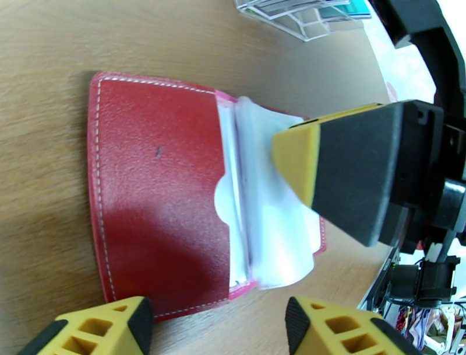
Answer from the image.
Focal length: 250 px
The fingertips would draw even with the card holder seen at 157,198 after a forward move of 24 mm.
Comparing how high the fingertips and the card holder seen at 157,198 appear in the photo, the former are lower.
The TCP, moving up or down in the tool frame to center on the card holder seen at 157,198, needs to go 35 mm up.
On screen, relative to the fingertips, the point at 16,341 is lower.
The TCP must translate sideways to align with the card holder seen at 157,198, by 27 mm left.
